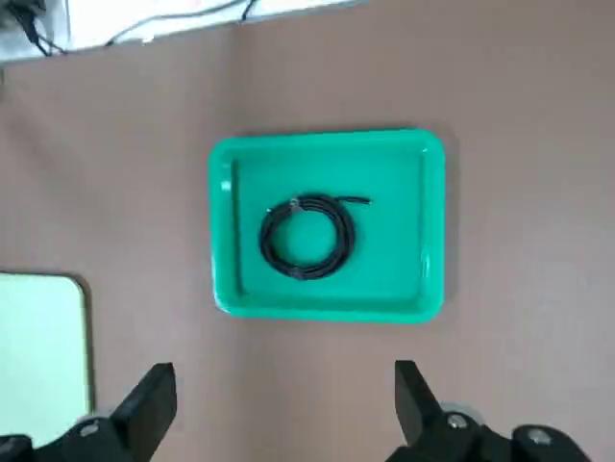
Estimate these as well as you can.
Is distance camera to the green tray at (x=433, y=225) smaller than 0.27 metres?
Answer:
No.
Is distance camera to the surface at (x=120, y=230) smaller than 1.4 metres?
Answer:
Yes.
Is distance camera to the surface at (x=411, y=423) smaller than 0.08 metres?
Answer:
No.
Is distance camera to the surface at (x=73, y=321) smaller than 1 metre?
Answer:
Yes.
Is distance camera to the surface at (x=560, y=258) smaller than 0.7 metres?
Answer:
Yes.
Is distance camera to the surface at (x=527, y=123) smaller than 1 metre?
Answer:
Yes.
